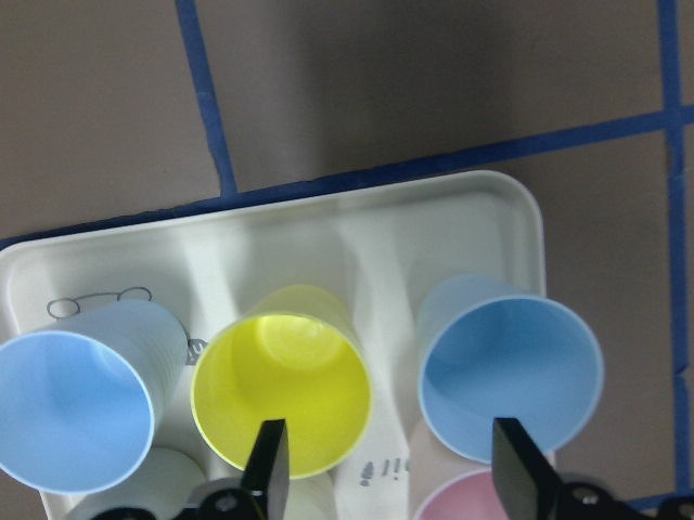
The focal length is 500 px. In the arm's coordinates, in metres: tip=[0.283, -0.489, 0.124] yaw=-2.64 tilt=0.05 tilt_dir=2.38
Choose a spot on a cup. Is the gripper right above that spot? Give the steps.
Cup: at (88, 381)
Where the gripper would land: (369, 327)
Offset right in the image: about -0.148 m
Offset up in the image: about -0.018 m
Image right, in the arm's axes = (cos(yaw), sin(yaw)) = (cos(-2.64), sin(-2.64)) = (-0.877, -0.481)
Image up, in the arm's axes = (-sin(yaw), cos(yaw)) = (0.481, -0.877)
Move = offset right * image right + offset up * image up = -0.148 * (-0.877, -0.481) + (-0.018) * (0.481, -0.877) = (0.121, 0.087) m
New position = tip + move = (0.283, -0.489) + (0.121, 0.087) = (0.404, -0.402) m
Distance to move = sqrt(0.121^2 + 0.087^2) = 0.149 m
Lined up (within 0.02 m)? 0.149 >= 0.02, so no
